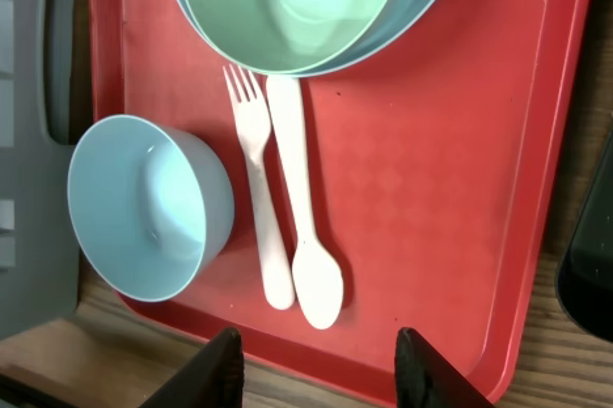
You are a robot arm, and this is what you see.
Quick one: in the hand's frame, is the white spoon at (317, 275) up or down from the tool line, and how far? down 8.4 cm
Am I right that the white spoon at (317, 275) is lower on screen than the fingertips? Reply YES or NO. NO
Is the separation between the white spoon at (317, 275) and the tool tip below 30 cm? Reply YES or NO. YES
